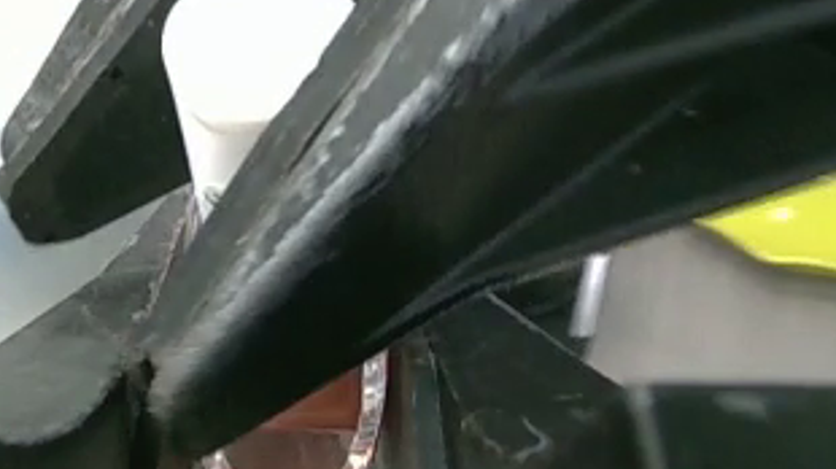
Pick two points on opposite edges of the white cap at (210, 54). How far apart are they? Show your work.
Physical size ≈ 1.2 cm
Edge pixels: (165, 21), (282, 108)
Size in the image = √((282 - 165)² + (108 - 21)²) = 146 px
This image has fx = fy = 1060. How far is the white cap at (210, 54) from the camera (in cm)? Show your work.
Depth = focal length · physical size / size in the image = 1060 · 1.2 / 146 = 8.7 cm
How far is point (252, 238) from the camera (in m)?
0.079
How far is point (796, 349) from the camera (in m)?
0.578
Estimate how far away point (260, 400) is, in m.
0.089
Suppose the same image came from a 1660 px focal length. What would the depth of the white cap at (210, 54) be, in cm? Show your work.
Depth = focal length · physical size / size in the image = 1660 · 1.2 / 146 = 13.6 cm
